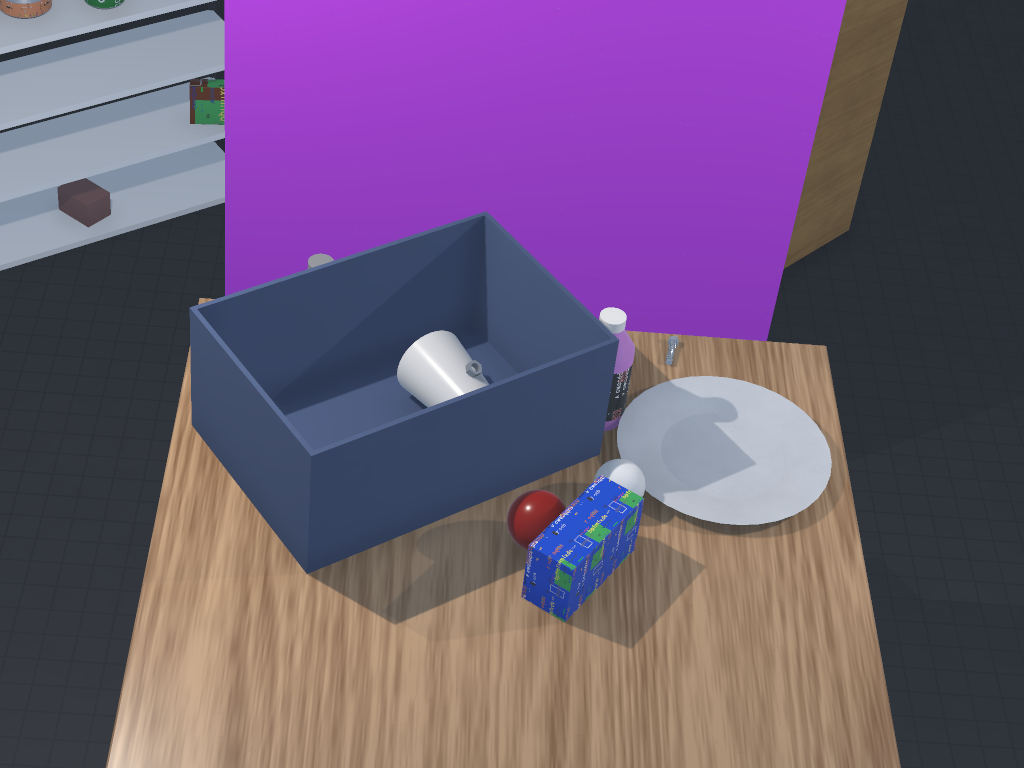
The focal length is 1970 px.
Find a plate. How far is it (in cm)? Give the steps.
Location: (725, 450)
Edges: (618, 427), (830, 473)
Span in pixels = sqrt((830 - 618)^2 + (473 - 427)^2) = 217 px
Physical span: about 24.5 cm
Distance = focal length * physical span / span in pixels = 1970 * 24.5 / 217 = 222.4 cm
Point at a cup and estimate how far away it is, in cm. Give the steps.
Location: (437, 369)
Edges: (409, 392), (466, 353)
Span in pixels = sqrt((466 - 409)^2 + (392 - 353)^2) = 69 px
Physical span: about 7.8 cm
Distance = focal length * physical span / span in pixels = 1970 * 7.8 / 69 = 222.7 cm
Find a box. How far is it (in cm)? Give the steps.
Location: (582, 548)
Edges: (529, 601), (633, 493)
Span in pixels = sqrt((633 - 529)^2 + (601 - 493)^2) = 150 px
Physical span: about 15.8 cm
Distance = focal length * physical span / span in pixels = 1970 * 15.8 / 150 = 207.5 cm
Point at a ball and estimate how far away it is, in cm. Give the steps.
Location: (532, 515)
Edges: (511, 536), (550, 492)
Span in pixels = sqrt((550 - 511)^2 + (536 - 492)^2) = 59 px
Physical span: about 6.2 cm
Distance = focal length * physical span / span in pixels = 1970 * 6.2 / 59 = 207.0 cm
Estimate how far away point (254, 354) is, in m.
2.185
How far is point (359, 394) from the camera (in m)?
2.264
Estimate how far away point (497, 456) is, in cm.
212.0
